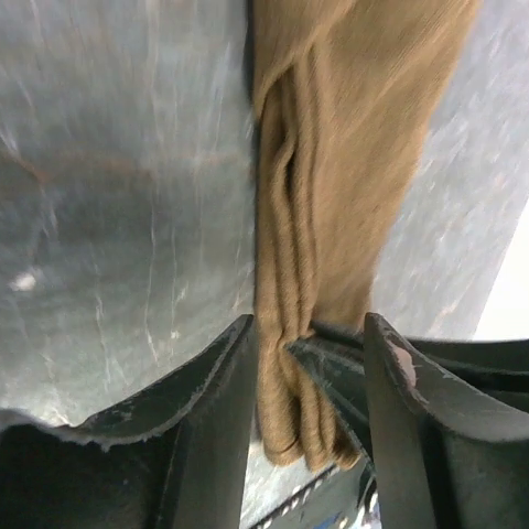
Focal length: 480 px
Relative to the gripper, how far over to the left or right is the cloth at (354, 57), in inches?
Roughly 0.6 inches right.
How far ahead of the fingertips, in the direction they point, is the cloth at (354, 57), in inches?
Approximately 2.6 inches.
